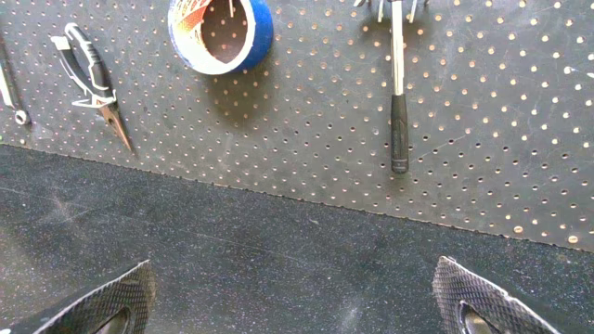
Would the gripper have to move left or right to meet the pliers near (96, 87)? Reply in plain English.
With the gripper as reference, the pliers near (96, 87) sits to the left.
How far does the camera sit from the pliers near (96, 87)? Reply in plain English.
The pliers near (96, 87) appears at a camera distance of 40.7 cm.
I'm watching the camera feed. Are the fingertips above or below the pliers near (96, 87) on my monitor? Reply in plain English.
The fingertips appear below the pliers near (96, 87) in the shot.
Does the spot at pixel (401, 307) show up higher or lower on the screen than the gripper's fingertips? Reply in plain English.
In the camera image, the spot at pixel (401, 307) appears lower than the gripper's fingertips.
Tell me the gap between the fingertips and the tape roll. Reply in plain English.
The tape roll lies roughly 31.5 cm from the fingertips.
